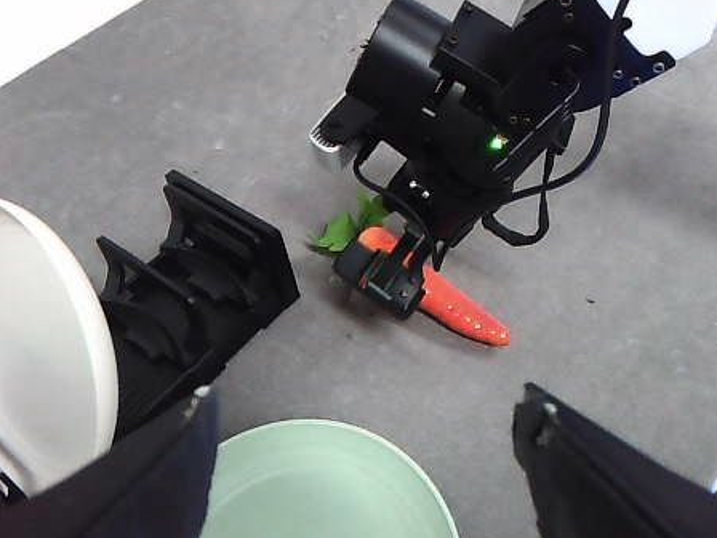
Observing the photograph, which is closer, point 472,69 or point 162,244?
point 472,69

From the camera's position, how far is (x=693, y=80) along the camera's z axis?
67.8cm

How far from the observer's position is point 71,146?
71.1 cm

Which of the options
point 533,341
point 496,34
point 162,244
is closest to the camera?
point 496,34

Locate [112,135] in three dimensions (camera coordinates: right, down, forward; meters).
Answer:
(-0.240, -0.131, 0.715)

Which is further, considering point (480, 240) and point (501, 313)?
point (480, 240)

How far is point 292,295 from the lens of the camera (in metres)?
0.564

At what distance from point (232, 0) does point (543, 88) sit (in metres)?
0.571

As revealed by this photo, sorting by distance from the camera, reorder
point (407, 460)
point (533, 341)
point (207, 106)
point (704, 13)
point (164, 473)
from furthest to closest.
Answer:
point (207, 106) → point (533, 341) → point (407, 460) → point (704, 13) → point (164, 473)

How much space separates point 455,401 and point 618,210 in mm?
221

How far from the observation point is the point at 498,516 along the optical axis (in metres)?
0.450

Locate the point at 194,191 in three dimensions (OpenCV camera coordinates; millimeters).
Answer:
(-123, -58, 548)

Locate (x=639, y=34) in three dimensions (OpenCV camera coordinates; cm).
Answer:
(13.3, -11.1, 34.3)

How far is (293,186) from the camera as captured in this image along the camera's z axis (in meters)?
0.649

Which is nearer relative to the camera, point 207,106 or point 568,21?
point 568,21

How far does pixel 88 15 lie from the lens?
2.696 ft

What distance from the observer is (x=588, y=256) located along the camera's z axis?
1.860 feet

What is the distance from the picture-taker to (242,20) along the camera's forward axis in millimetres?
818

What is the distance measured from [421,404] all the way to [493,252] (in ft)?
0.482

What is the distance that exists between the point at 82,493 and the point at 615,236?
54.3 cm

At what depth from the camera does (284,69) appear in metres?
0.755

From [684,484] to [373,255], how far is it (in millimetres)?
428

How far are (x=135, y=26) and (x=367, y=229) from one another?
0.444m
